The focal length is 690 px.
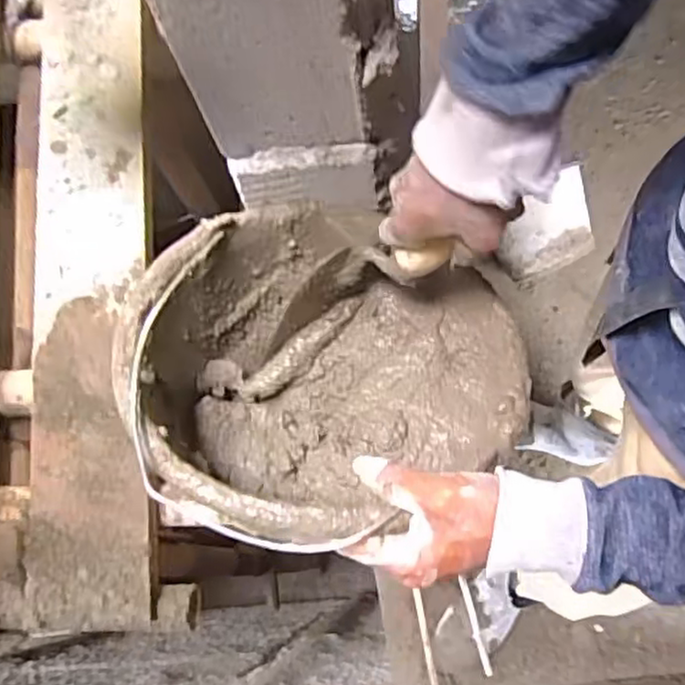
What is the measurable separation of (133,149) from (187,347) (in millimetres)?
867

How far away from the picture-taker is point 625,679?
3.438ft

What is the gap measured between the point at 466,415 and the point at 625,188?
1047mm

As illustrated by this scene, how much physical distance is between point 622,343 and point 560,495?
17.4 cm

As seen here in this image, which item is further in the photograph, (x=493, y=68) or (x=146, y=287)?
(x=146, y=287)

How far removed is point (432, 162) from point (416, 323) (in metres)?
0.184

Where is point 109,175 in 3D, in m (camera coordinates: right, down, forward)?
(-0.393, -0.281, 1.249)

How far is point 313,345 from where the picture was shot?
546 mm

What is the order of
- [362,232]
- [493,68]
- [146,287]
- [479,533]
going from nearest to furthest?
[493,68] < [479,533] < [146,287] < [362,232]

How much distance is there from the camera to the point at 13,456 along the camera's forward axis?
121.5 centimetres

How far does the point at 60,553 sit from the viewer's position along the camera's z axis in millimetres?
1043

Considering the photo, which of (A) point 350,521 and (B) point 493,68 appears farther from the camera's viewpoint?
(A) point 350,521

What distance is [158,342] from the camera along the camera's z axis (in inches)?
19.34

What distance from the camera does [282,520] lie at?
1.258 feet

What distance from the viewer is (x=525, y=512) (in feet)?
1.235

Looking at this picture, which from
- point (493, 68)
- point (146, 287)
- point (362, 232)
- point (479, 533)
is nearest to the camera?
point (493, 68)

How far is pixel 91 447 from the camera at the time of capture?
110.8 cm

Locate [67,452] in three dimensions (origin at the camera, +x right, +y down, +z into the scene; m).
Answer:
(-0.416, 0.173, 1.096)

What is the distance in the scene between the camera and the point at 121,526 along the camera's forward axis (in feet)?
3.534

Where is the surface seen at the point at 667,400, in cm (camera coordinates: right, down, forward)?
(21.7, 3.9, 44.0)

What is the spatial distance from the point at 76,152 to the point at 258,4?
992 millimetres

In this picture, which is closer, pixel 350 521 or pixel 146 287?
pixel 350 521

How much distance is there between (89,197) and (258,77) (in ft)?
2.980
